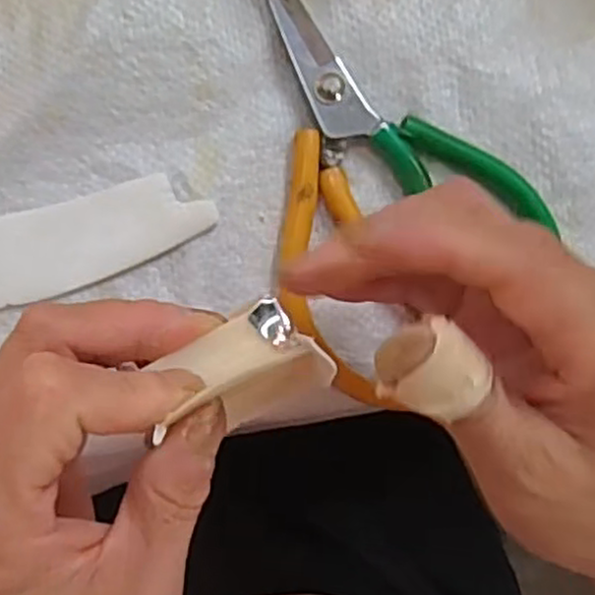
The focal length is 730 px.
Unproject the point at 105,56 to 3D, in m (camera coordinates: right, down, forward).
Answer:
(-0.073, -0.091, 0.266)

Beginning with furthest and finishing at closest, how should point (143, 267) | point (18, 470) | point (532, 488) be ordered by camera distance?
point (143, 267), point (532, 488), point (18, 470)

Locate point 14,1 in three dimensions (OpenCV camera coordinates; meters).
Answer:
(-0.110, -0.114, 0.267)

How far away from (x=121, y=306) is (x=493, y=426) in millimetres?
94

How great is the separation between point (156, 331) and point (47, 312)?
27mm

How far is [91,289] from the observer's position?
10.36 inches

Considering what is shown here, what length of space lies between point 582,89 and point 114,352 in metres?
0.214

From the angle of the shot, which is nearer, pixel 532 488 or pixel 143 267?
pixel 532 488

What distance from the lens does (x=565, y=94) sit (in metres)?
0.292

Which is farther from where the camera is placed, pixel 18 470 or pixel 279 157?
pixel 279 157

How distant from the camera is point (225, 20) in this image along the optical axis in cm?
27.7

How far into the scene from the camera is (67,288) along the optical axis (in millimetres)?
261

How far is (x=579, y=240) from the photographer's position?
296mm

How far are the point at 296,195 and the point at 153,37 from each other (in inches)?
3.19

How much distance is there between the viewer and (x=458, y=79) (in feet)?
0.946

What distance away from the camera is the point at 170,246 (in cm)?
26.9

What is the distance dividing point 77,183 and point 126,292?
0.152 feet

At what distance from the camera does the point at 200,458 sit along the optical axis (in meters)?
0.179

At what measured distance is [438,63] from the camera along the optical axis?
0.287m

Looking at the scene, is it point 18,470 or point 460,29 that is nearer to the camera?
point 18,470

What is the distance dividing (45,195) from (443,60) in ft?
0.526

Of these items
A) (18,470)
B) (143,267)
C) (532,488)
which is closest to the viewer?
(18,470)

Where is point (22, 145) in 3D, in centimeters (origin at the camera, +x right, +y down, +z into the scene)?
(-10.5, -5.8, 26.2)
